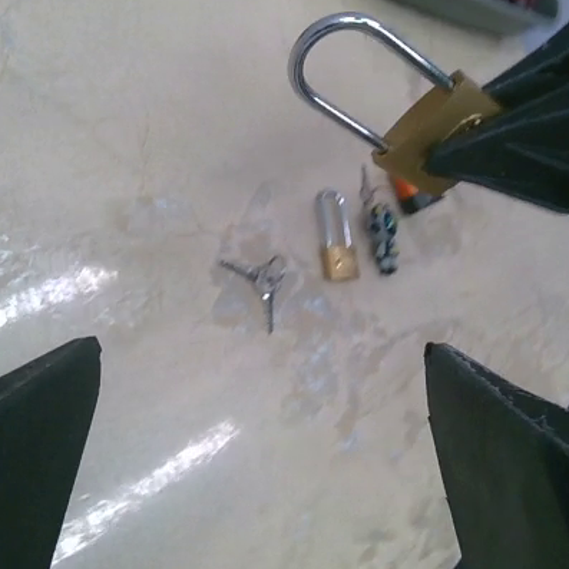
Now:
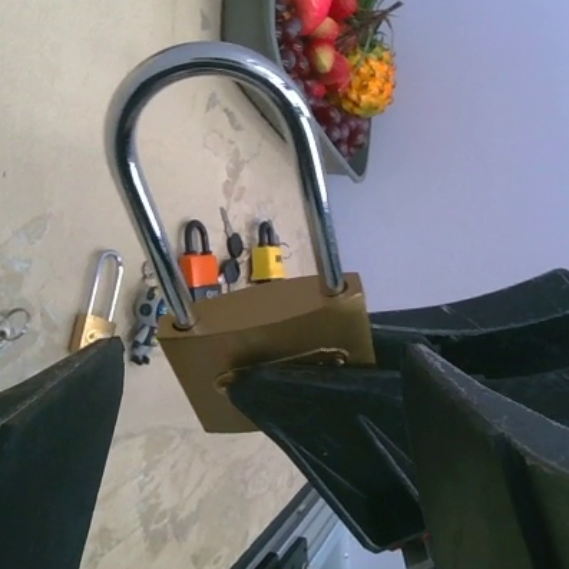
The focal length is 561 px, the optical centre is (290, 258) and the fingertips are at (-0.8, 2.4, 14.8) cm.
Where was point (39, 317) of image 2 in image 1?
[292, 259]
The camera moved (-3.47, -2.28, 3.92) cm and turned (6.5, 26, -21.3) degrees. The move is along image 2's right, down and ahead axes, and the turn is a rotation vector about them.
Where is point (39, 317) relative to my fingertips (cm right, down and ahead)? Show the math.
Same point in image 1: (292, 259)
Lens distortion: small
Without the rotation = (292, 259) rotated by (-6.5, -26, 21.3) degrees = (11, 276)
Parallax in y = 276 − 317 = -41 px
Pixels from centre = 276 − 258 = 18 px
Depth = (focal length × move down − pixels from centre × move ahead) ÷ parallax = (561 × (-2.28) − 18 × 3.92) ÷ (-41) = (-1279.08 − 70.56) ÷ (-41) = -1349.64 ÷ (-41) = 32.9 cm
Right of the camera = (x − centre x) × depth ÷ focal length = (39 − 290) × 32.9 ÷ 561 = -14.7 cm
Down from the camera = (y − centre y) × depth ÷ focal length = (317 − 258) × 32.9 ÷ 561 = 3.5 cm
Offset = (right, down, depth) − fingertips = (-14.7, 3.5, 32.9) − (-0.8, 2.4, 14.8) = (-13.9, 1.1, 18.1) cm
Is that point where the fingertips would close? no
